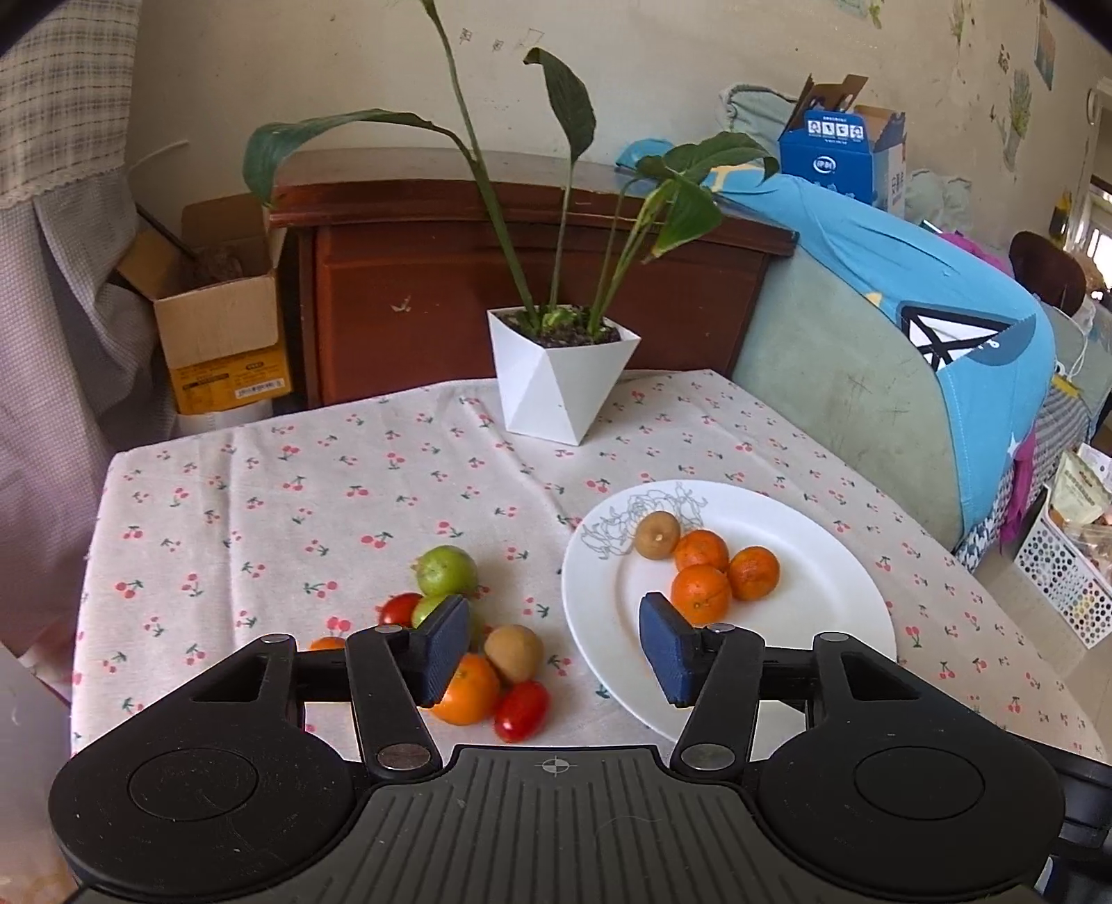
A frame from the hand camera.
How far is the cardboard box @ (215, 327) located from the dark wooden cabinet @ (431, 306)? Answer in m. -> Close to 0.23 meters.
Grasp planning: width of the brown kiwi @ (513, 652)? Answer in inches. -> 1 inch or so.
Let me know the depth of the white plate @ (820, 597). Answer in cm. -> About 29 centimeters from the camera.
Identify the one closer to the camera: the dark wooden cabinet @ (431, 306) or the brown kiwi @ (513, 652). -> The brown kiwi is the nearer one.
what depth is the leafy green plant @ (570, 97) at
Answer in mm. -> Depth: 315 millimeters.
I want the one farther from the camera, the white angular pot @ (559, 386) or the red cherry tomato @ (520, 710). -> The white angular pot, by depth.
